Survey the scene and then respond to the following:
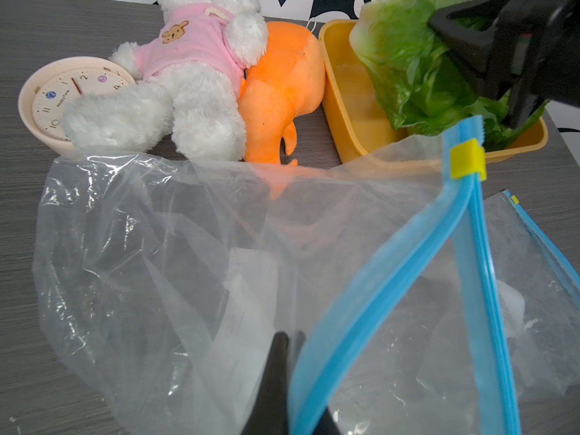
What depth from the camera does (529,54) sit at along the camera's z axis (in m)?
0.15

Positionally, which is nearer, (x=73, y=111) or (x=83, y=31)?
(x=73, y=111)

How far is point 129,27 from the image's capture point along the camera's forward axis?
1.206ft

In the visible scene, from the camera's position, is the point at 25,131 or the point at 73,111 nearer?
the point at 73,111

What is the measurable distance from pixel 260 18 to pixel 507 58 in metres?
0.23

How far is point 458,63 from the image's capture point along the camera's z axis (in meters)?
0.20

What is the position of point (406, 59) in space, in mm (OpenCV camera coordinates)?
(109, -140, 227)

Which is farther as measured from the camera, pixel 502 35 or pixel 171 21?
pixel 171 21

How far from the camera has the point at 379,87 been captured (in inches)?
10.76

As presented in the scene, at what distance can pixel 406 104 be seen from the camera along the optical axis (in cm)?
26.8

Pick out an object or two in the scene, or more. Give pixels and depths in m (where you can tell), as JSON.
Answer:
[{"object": "clock", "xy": [58, 102]}, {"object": "zipper bag", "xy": [175, 245]}, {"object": "yellow tray", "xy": [340, 98]}, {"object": "white bear", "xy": [194, 75], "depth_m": 0.252}, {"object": "orange plush", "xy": [280, 94], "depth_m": 0.296}, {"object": "yellow slider", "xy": [467, 158]}]

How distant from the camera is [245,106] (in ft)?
0.95

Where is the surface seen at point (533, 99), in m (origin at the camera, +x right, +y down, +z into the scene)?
(0.178, -0.082, 0.179)

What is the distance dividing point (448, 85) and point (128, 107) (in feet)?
1.04

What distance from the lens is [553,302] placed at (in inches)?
14.61

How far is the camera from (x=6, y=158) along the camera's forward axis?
0.27m

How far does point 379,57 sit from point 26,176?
0.41 meters

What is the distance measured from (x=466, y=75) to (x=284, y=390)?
0.812 feet
